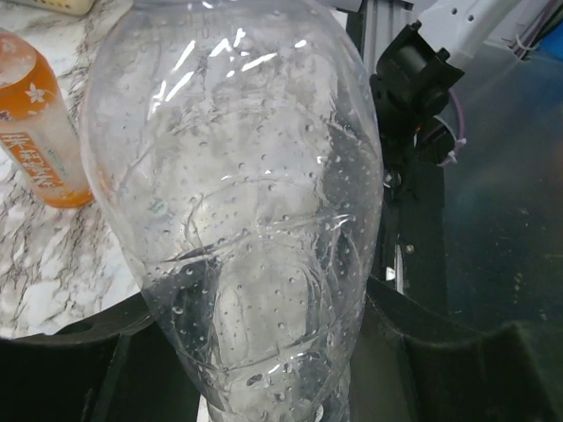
shallower of the spot at pixel (390, 230) and the spot at pixel (541, 180) - The spot at pixel (390, 230).
the spot at pixel (553, 219) camera range - 50.7 cm.
camera depth of the spot at pixel (100, 4) - 55.2 cm.
the spot at pixel (155, 412) distance to camera - 8.0 cm.
camera depth of the spot at pixel (10, 199) - 39.7 cm.
distance the spot at pixel (155, 412) to the spot at pixel (390, 230) - 41.0 cm.
depth reading for the spot at pixel (482, 307) - 42.7 cm.
